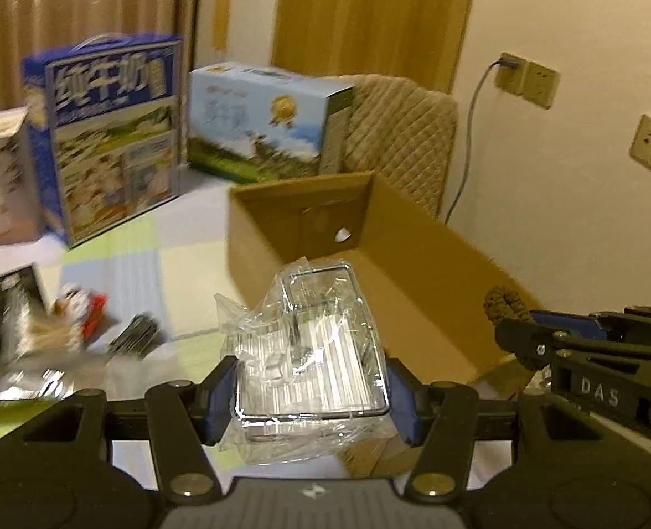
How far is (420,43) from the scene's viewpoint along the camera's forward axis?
87.5 cm

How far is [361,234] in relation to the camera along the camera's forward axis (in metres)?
0.624

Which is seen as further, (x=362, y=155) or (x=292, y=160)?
(x=362, y=155)

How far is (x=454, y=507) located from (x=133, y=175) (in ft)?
2.076

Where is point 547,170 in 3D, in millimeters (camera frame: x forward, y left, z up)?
(804, -491, 208)

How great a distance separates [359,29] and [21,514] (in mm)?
935

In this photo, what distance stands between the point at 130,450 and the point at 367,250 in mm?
428

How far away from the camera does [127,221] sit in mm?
604

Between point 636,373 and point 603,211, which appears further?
point 603,211

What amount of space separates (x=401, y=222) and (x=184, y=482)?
504 mm

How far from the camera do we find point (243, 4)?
0.848 metres

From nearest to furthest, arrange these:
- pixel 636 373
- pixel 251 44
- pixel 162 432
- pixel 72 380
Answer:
pixel 162 432 < pixel 636 373 < pixel 72 380 < pixel 251 44

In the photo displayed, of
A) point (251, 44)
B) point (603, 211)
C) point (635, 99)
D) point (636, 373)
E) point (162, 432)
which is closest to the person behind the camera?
point (162, 432)

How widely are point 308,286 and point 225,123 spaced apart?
606 mm

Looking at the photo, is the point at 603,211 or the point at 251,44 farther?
the point at 251,44

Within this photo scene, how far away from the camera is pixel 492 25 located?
822 millimetres

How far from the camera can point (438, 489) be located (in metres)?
0.059

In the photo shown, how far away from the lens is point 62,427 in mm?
74

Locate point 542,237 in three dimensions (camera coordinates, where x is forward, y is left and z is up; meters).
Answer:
(0.853, -0.496, 0.061)

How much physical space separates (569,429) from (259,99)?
0.670 metres

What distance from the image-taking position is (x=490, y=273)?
0.420m

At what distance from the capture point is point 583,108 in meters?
0.684

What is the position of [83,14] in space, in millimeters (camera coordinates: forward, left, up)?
(1098, 863, 908)
